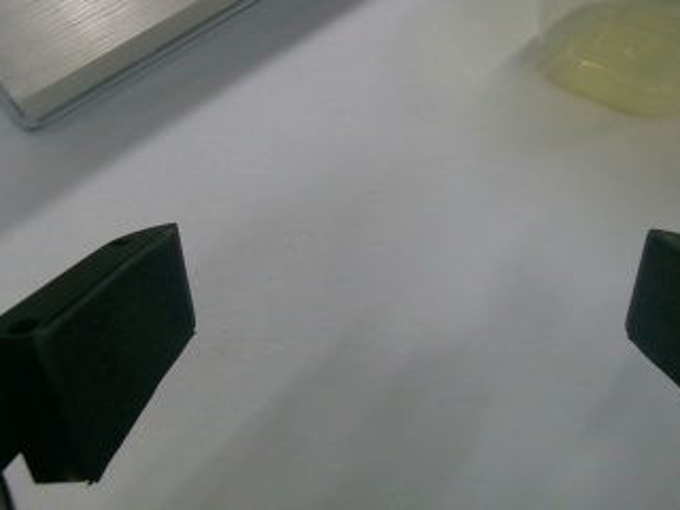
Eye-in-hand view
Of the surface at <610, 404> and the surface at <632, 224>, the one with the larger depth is the surface at <632, 224>.
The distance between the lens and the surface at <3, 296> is 16.4 centimetres.
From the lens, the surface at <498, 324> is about 13.4 centimetres away.
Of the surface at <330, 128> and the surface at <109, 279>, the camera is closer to the surface at <109, 279>.
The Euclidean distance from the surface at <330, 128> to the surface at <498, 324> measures 10.0 centimetres.
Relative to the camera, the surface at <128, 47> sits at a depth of 20.6 centimetres.
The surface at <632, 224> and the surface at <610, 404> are 6.2 centimetres apart.
